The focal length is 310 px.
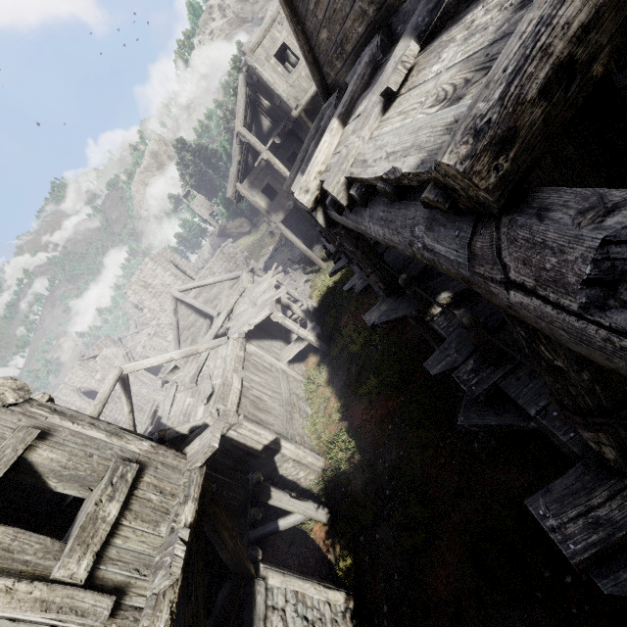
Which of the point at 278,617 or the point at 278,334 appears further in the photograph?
the point at 278,334

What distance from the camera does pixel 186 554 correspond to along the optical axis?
3.84m

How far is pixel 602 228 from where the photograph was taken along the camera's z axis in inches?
41.4

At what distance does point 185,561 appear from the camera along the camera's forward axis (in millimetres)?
3785

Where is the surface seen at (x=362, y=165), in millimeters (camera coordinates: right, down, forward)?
(467, -1400, 2957)

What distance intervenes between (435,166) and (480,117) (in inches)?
10.1

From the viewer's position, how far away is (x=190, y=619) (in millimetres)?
3963

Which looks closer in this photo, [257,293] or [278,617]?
[278,617]

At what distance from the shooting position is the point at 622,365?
1.02 m

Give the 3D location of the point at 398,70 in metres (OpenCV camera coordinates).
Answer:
(0.79, -2.27, 2.92)

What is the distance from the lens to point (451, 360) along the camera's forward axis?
13.9 ft

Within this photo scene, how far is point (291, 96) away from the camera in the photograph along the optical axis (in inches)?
546

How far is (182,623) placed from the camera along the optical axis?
393 centimetres

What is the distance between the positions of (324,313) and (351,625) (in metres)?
13.3

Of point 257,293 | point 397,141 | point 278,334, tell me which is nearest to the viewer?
point 397,141

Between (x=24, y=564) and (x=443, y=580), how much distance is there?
6.54 meters

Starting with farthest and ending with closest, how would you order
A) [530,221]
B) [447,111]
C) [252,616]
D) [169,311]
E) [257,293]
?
1. [169,311]
2. [257,293]
3. [252,616]
4. [447,111]
5. [530,221]

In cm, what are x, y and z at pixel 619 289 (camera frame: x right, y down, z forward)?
(99, -8, 102)

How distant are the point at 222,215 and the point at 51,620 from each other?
50539 millimetres

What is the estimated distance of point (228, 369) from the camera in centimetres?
1277

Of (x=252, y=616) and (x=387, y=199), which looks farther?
(x=252, y=616)

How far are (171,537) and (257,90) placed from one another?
1810 cm

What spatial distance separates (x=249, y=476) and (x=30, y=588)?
6329mm
